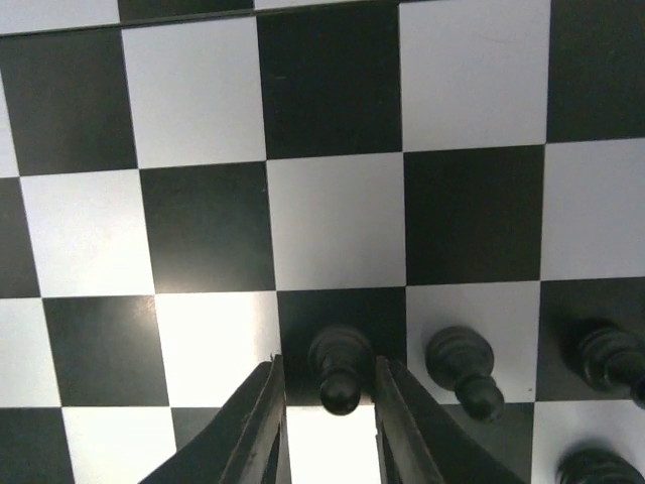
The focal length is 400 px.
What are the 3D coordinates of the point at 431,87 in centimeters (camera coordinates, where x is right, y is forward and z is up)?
(2.5, 8.6, 3.4)

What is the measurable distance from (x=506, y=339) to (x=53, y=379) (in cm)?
11.9

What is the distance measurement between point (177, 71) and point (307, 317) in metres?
0.065

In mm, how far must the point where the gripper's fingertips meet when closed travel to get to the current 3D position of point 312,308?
18

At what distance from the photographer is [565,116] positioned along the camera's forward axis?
0.086 metres

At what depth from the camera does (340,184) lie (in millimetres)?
91

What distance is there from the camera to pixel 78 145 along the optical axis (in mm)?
95

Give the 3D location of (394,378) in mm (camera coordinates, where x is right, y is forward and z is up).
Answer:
(15, 78, -27)

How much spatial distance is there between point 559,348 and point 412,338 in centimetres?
3.6

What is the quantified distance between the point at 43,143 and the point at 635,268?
14.4 centimetres

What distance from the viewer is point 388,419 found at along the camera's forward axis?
0.076 metres

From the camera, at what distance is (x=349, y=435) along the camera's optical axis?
0.337ft

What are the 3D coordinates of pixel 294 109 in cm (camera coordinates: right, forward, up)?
(-0.5, 8.9, 3.0)

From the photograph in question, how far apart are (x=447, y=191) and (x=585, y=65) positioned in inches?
1.52

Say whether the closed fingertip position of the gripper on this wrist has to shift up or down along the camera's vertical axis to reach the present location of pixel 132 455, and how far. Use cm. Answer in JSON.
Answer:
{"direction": "down", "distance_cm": 2.6}

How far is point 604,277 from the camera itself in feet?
0.299

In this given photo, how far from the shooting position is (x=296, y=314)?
3.85 inches

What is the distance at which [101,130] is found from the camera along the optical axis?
9.3 cm

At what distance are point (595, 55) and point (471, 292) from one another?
0.189 feet

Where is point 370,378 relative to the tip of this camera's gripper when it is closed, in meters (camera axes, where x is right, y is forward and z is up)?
(0.010, 0.003, -0.001)

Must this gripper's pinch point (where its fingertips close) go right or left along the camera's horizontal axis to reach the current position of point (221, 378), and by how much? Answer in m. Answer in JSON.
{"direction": "left", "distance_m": 0.028}

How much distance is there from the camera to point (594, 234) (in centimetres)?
9.0
